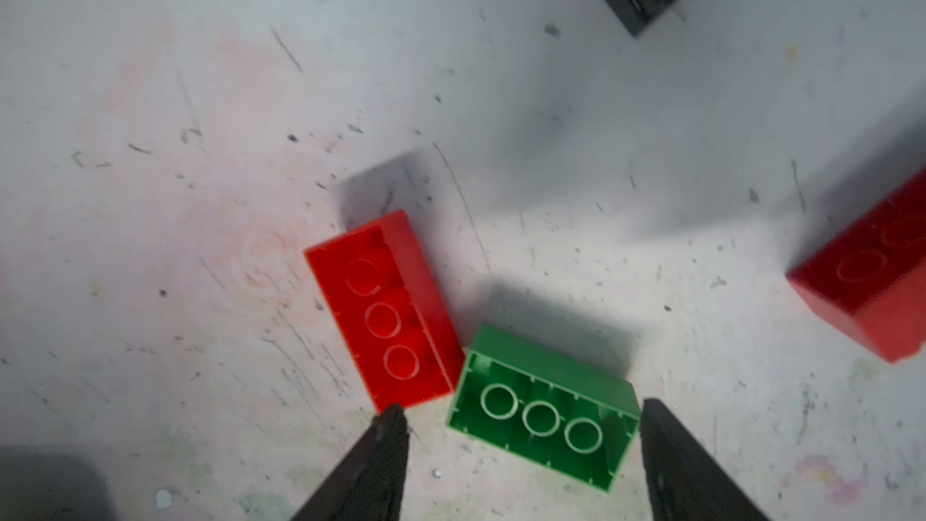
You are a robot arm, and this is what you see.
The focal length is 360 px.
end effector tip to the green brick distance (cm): 4
